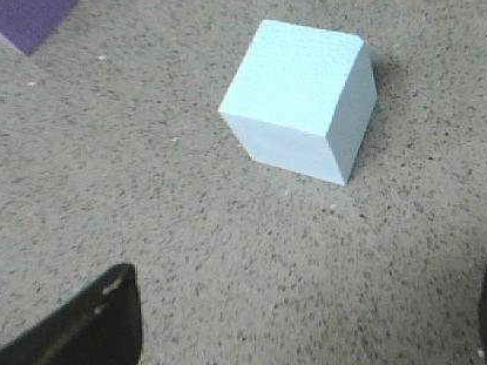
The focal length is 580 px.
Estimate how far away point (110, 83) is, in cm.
39.7
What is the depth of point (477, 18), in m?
0.357
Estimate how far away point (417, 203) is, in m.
0.312
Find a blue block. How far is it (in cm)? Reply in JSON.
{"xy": [298, 102], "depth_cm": 28.5}
